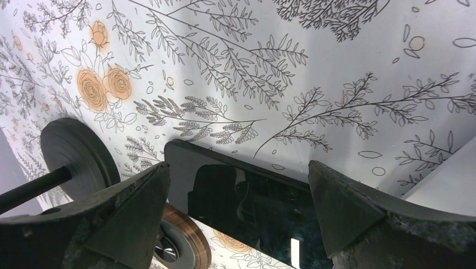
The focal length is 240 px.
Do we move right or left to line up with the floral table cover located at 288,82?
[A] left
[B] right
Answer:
B
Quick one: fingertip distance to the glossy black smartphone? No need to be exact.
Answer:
4 centimetres
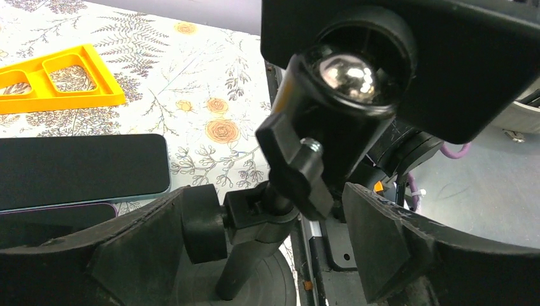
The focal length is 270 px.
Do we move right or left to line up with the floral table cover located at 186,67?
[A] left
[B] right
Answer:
A
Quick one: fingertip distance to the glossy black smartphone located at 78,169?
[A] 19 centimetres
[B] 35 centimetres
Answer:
A
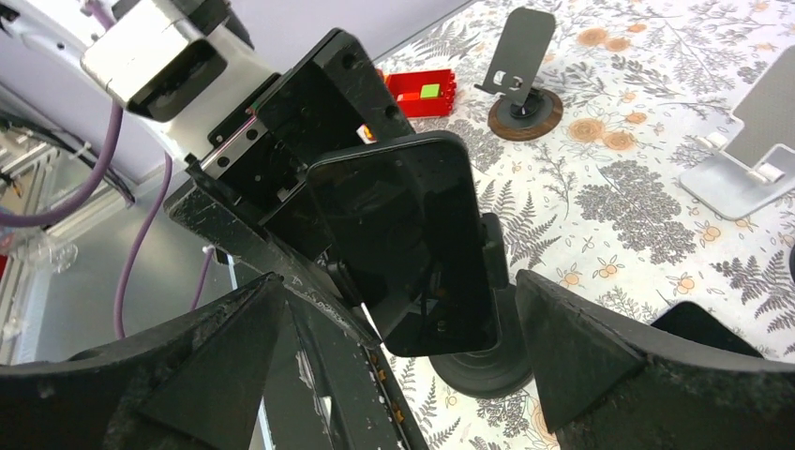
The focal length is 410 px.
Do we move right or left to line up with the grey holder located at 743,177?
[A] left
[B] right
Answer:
B
